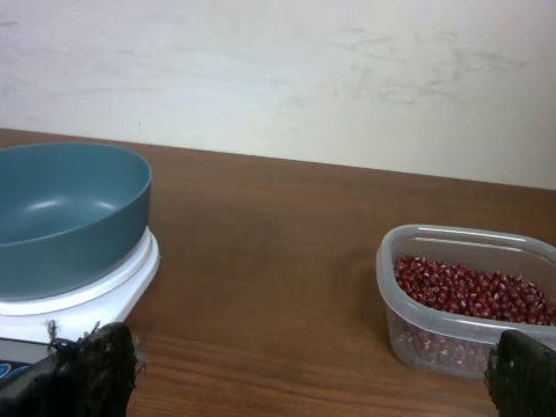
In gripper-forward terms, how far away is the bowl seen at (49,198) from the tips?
around 25.3 centimeters
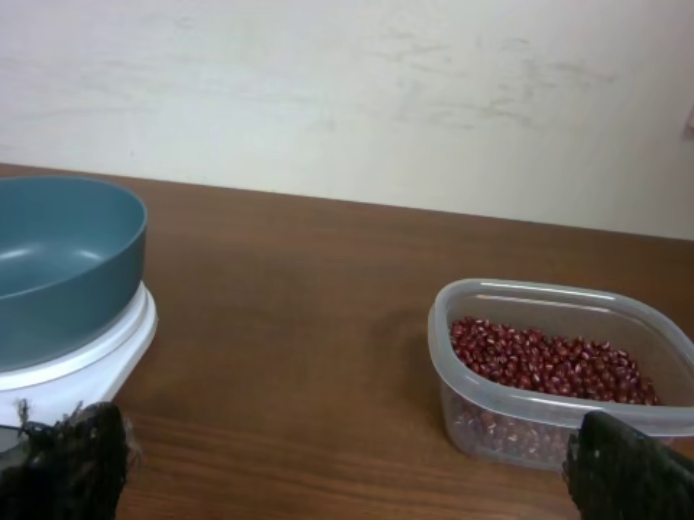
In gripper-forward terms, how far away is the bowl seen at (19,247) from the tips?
around 25.3 centimeters
